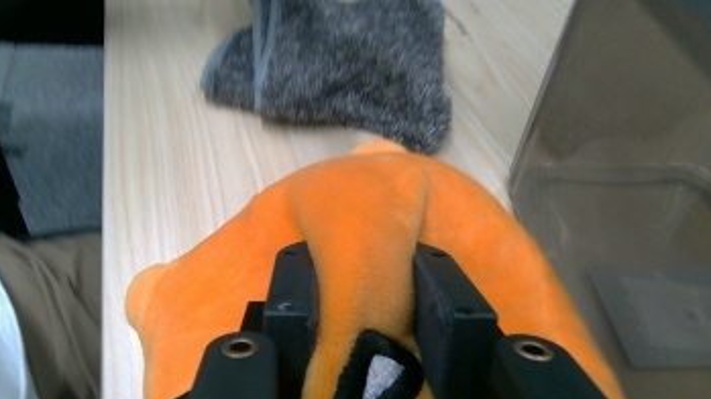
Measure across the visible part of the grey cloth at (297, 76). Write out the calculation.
Real size ≈ 15.0 cm
Edge pixels: (202, 76), (443, 76)
Apparent size = 443 − 202 = 241 px
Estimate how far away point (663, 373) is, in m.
0.134
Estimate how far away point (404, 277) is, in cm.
9.5
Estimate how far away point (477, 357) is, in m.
0.075
